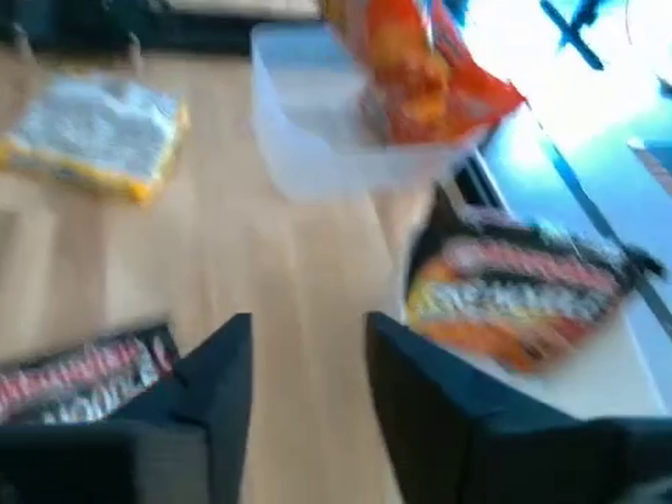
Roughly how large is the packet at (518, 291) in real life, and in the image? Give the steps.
Actual size ≈ 12.6 cm
Opposite edges: (408, 258), (608, 319)
Size in pixels = √((608 - 408)² + (319 - 258)²) = 209 px
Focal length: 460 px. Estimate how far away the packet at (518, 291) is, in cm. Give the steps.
Depth = focal length · actual size / size in pixels = 460 · 12.6 / 209 = 27.7 cm
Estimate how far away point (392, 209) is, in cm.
41.1
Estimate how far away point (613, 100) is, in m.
2.32
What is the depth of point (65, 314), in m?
0.30
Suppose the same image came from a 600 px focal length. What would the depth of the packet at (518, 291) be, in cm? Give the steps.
Depth = focal length · actual size / size in pixels = 600 · 12.6 / 209 = 36.2 cm
